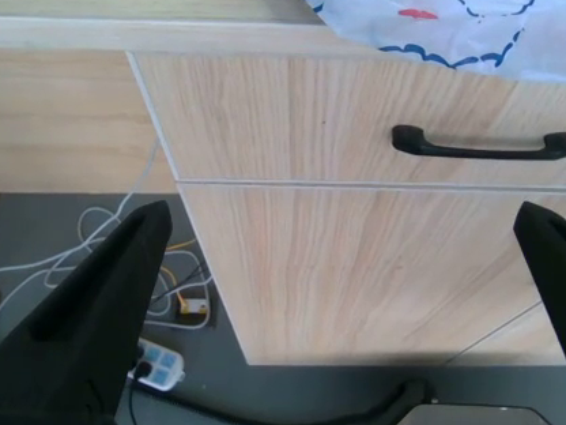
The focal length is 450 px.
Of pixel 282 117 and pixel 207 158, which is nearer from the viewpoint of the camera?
pixel 282 117

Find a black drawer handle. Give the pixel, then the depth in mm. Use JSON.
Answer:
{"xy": [486, 153], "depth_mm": 299}

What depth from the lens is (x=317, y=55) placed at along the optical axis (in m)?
0.256

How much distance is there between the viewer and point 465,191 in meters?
0.365

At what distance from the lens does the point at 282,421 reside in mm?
957

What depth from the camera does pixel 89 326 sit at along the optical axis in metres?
0.086

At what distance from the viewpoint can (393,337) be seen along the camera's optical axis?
2.511 feet

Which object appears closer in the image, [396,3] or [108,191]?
[396,3]

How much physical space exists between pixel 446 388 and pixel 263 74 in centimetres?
93.4

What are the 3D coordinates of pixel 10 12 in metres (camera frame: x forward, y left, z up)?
(0.234, 0.131, 0.096)

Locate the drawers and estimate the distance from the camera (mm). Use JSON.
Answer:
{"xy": [287, 117], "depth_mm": 301}

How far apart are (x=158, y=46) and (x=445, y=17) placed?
0.146 metres

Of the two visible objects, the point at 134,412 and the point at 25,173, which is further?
the point at 25,173

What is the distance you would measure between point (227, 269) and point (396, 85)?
31.3cm

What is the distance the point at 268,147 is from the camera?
32.8 cm

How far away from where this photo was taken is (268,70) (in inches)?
10.49

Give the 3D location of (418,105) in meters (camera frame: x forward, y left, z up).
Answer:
(0.286, -0.087, 0.068)

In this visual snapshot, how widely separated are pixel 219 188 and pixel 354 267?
7.97 inches

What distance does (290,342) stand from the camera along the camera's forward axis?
808 mm
